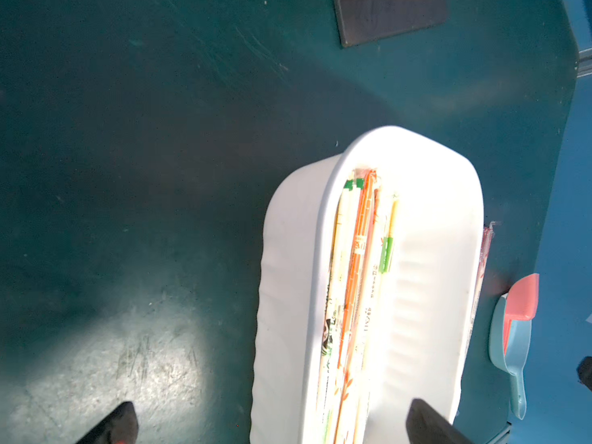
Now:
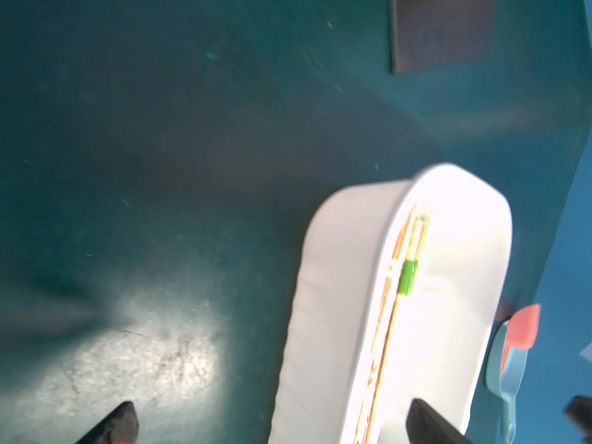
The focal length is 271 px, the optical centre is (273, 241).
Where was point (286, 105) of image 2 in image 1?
[227, 88]
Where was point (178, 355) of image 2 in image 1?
[139, 352]
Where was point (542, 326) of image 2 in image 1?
[542, 296]
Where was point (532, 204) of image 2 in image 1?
[518, 172]
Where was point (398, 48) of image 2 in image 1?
[345, 21]
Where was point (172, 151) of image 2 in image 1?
[105, 143]
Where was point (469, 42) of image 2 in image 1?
[425, 10]
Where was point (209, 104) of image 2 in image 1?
[141, 92]
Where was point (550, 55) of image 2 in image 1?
[519, 18]
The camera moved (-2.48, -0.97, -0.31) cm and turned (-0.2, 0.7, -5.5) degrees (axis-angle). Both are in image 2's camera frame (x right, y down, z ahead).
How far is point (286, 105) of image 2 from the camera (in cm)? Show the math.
In image 1: (227, 88)
Lens distortion: small, but non-square pixels can throw off triangulation
Estimated depth ≈ 14.2 cm
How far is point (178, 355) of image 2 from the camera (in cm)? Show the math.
In image 1: (139, 352)
Lens distortion: small, but non-square pixels can throw off triangulation
Estimated depth ≈ 13.6 cm
